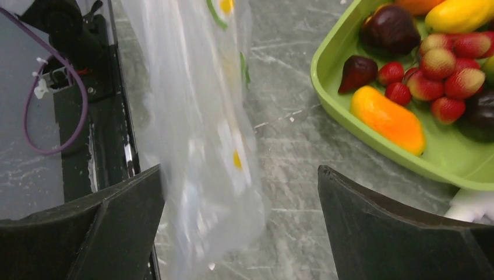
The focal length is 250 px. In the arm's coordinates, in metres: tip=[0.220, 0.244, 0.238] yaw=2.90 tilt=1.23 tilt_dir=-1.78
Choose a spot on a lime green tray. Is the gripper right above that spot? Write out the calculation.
Lime green tray: at (455, 163)
Where the gripper would land: (265, 208)
Offset right in the image ≈ 0.268 m
Offset up in the image ≈ 0.058 m
Image right, in the arm's axes = (cos(yaw), sin(yaw)) = (cos(2.90), sin(2.90)) = (-0.971, 0.239)
Image up, in the arm's axes = (-sin(yaw), cos(yaw)) = (-0.239, -0.971)
Move = offset right × image right + offset up × image up = 0.268 × (-0.971, 0.239) + 0.058 × (-0.239, -0.971) = (-0.274, 0.008) m
Target = tip + move = (0.220, 0.244) + (-0.274, 0.008) = (-0.054, 0.252) m
Length of the move = √((-0.274)² + 0.008²) = 0.274 m
Lined up (within 0.02 m)? 0.274 ≥ 0.02, so no
